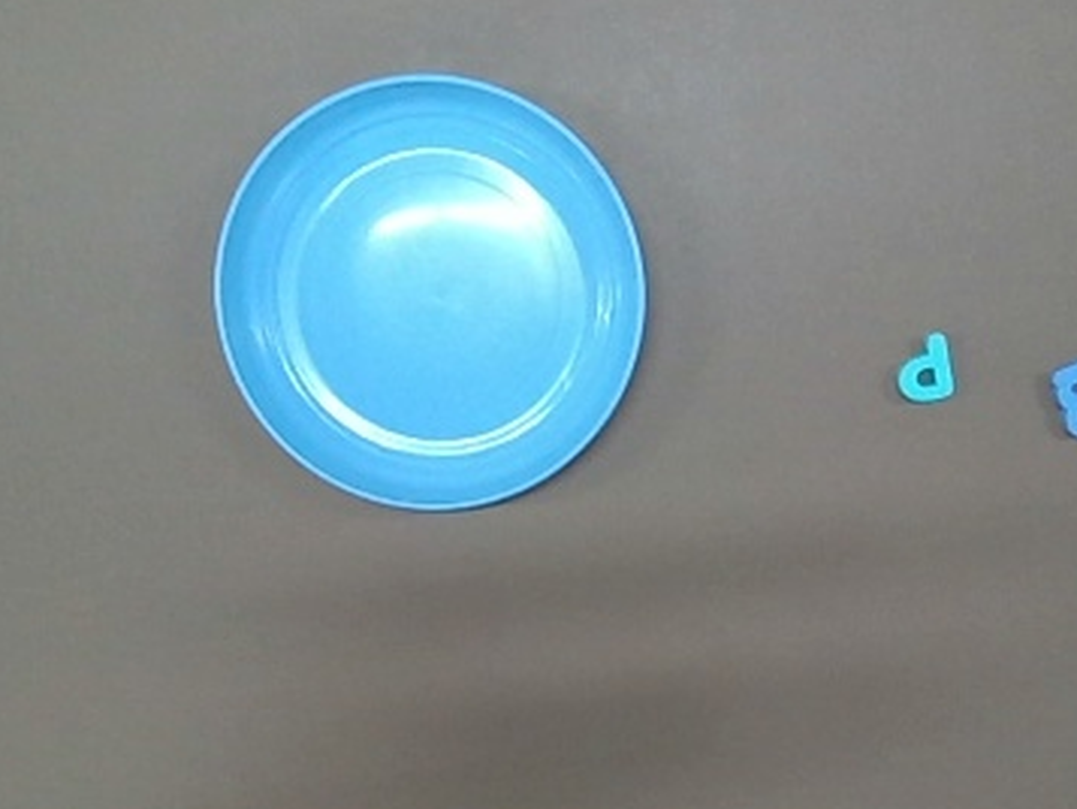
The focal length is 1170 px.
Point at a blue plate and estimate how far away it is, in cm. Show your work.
Position in the image: (432, 264)
Endpoints: (431, 76), (431, 508)
Size in pixels = 508 - 76 = 432 px
Physical size ≈ 19.8 cm
Distance from the camera = focal length × physical size / size in pixels = 1170 × 19.8 / 432 = 53.6 cm
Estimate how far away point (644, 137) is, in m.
0.55
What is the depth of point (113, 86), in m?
0.54
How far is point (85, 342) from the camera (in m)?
0.56
